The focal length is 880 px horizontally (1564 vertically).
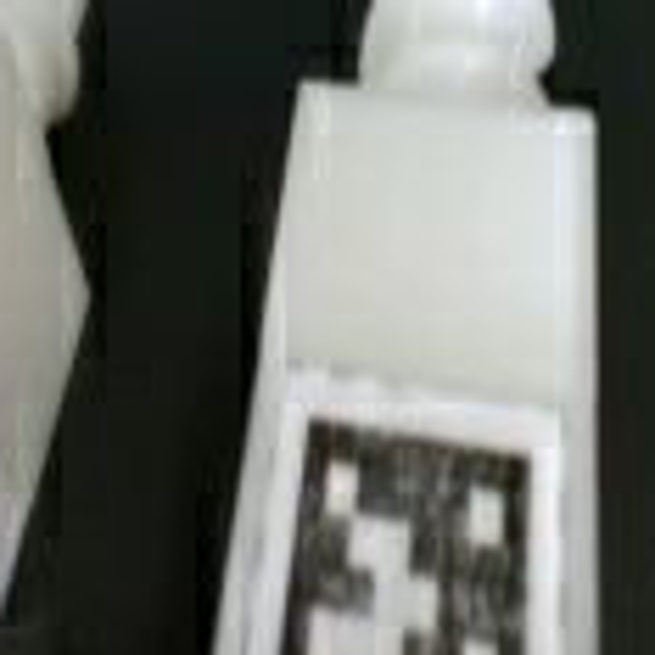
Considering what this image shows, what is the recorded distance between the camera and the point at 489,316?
8.3cm

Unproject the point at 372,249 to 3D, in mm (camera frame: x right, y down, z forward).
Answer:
(4, -4, 87)

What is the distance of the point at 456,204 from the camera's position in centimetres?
8.7

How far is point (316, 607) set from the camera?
3.00 inches

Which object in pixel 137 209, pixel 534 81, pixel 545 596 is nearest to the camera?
pixel 545 596

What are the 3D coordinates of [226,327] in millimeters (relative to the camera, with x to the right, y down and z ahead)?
(-13, 0, 118)

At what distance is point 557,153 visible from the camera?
0.288 feet

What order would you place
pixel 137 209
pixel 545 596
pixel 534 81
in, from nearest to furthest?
pixel 545 596 → pixel 534 81 → pixel 137 209

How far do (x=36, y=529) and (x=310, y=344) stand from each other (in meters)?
0.045

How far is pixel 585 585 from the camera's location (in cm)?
7.4

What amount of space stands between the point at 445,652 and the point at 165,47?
0.265 feet

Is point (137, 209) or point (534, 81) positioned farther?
point (137, 209)

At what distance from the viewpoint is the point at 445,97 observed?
3.67 inches

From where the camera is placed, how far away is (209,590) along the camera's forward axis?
0.107 meters

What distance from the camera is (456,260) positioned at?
85 millimetres

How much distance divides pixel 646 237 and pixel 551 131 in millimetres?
33

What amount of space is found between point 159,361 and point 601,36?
6.9 centimetres

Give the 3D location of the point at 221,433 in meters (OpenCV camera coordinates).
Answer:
(-0.013, 0.007, 0.113)

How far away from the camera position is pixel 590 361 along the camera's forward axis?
3.18 inches

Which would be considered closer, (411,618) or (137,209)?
(411,618)

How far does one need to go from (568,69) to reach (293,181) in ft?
0.175

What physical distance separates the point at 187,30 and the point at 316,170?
52 mm

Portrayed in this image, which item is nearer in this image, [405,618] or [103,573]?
[405,618]
